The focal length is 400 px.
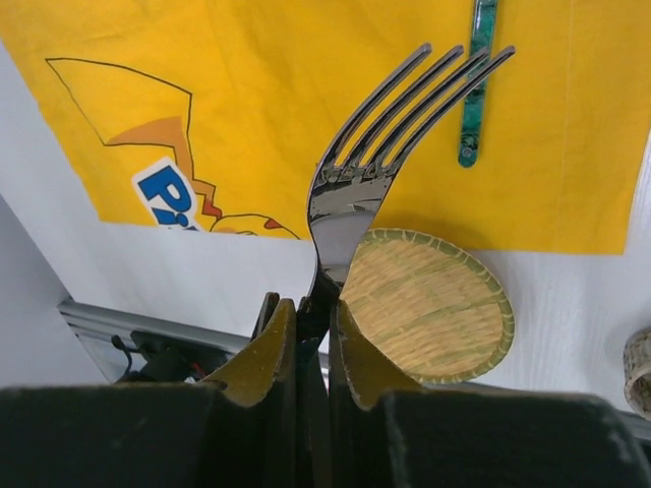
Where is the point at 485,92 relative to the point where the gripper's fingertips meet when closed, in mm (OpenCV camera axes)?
(103, -117, 97)

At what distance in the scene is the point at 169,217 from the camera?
45.2 cm

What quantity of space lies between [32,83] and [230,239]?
0.266 m

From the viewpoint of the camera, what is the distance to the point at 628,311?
0.954ft

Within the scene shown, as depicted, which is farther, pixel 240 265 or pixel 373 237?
pixel 240 265

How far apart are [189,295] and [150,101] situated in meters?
0.260

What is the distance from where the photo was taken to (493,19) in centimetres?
21.9

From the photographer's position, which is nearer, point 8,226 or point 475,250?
point 475,250

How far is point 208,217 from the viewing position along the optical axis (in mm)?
423

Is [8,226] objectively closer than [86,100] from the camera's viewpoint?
No

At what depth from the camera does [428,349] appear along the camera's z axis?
0.384 m

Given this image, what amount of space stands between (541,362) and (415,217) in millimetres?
177

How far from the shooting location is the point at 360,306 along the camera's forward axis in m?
0.391

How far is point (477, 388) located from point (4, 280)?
2.490 ft

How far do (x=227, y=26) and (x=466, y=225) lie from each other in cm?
23.2

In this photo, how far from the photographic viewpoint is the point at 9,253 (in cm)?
67.6

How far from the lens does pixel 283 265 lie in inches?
16.49

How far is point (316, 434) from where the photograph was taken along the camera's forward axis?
0.159 metres

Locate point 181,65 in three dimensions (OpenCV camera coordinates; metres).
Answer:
(-0.119, -0.150, 0.326)

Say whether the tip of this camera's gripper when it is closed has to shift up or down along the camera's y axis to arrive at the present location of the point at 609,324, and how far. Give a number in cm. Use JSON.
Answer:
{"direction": "down", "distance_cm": 3.9}

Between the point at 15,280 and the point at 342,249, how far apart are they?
78.3 centimetres

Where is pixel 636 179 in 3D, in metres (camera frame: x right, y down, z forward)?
(0.189, -0.041, 0.240)

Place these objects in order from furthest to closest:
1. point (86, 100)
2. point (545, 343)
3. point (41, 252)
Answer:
point (41, 252), point (86, 100), point (545, 343)

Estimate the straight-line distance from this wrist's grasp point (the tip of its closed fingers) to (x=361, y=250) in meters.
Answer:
0.198

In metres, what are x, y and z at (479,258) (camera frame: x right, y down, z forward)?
(0.123, 0.009, 0.316)

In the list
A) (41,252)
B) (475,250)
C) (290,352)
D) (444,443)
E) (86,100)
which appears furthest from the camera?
(41,252)

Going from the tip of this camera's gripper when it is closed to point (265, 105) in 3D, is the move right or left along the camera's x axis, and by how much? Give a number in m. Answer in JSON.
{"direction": "left", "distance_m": 0.043}
